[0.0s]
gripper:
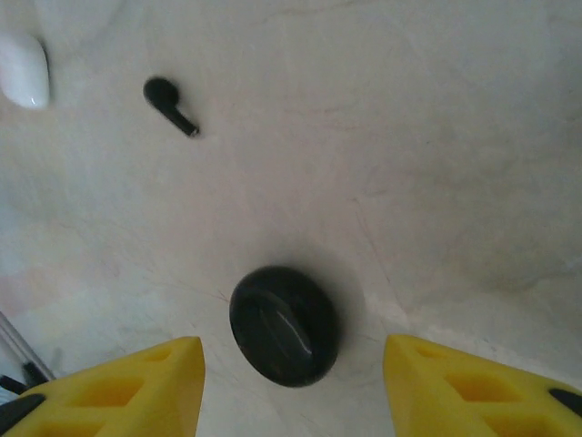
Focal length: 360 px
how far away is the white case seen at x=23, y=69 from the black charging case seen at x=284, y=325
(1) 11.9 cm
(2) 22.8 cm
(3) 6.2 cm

2

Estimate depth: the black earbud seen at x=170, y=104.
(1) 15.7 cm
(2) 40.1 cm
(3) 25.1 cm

1

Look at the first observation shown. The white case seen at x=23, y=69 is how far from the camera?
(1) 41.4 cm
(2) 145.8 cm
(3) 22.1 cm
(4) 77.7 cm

3

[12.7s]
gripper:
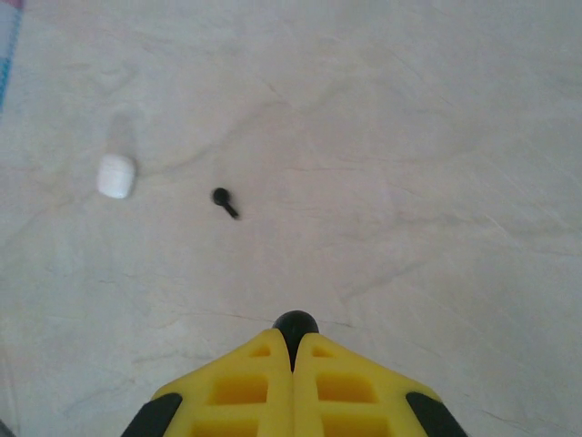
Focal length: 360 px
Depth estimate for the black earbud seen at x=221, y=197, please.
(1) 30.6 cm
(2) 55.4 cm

1

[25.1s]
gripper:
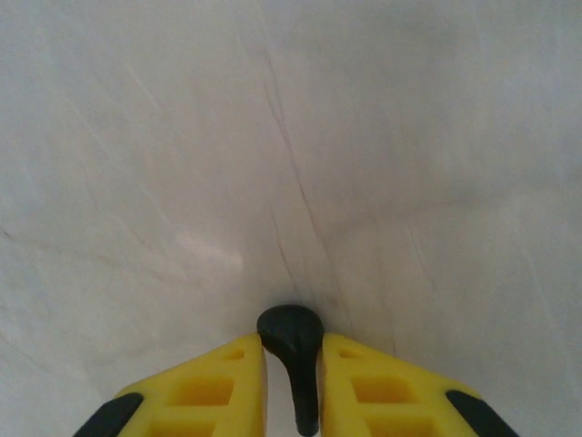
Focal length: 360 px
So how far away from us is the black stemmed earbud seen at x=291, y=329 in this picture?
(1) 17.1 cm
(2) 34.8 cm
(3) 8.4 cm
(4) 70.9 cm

3

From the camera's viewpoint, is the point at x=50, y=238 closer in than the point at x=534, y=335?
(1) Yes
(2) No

2

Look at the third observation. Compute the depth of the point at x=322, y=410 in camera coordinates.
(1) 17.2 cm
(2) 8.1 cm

2

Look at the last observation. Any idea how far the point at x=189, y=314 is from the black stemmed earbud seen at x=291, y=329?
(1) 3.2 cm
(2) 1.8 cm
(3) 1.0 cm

1

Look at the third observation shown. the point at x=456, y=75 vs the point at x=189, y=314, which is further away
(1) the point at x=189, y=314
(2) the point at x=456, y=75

1

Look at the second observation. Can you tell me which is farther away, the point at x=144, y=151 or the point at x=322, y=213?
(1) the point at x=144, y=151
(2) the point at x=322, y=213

1

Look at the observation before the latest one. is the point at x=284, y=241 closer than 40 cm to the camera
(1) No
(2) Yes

2

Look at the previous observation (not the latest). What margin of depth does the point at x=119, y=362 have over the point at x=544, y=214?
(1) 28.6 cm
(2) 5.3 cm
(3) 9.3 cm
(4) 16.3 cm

4

